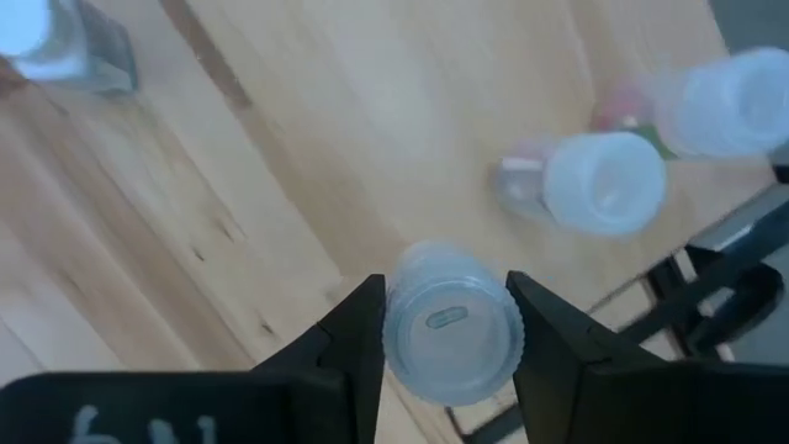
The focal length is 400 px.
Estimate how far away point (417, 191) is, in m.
0.17
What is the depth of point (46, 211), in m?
0.28
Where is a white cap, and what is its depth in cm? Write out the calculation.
Location: (604, 183)
Opposite edges: (604, 133), (604, 234)
Size in pixels = 234 - 133 = 101 px
Actual size ≈ 3.0 cm
Distance from the camera = focal length × actual size / size in pixels = 400 × 3.0 / 101 = 11.9 cm
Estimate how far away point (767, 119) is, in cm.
11.9
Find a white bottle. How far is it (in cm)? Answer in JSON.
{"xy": [64, 43], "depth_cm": 20.8}
